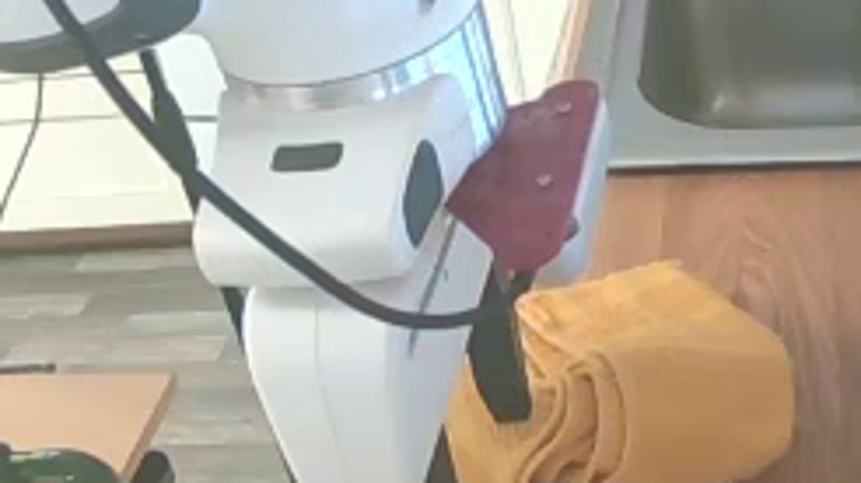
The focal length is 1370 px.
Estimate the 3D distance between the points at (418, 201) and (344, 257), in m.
0.030
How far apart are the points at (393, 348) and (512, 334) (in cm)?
17.4
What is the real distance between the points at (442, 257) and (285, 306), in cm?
7.8
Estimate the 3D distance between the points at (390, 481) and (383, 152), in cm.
10.2
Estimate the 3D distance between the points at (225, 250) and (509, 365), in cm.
20.3
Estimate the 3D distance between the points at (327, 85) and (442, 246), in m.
0.085
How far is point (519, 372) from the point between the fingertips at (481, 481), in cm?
4.9
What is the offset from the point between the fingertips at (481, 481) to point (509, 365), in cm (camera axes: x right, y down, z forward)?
1.0, -4.5, 1.7
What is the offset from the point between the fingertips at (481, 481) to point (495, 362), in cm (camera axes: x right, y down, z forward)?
0.4, -4.6, 1.7
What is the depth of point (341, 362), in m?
0.403
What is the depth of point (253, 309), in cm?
40.8
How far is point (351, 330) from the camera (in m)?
0.401
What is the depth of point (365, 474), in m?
0.421
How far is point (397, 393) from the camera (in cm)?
41.2
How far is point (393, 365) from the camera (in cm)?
40.7
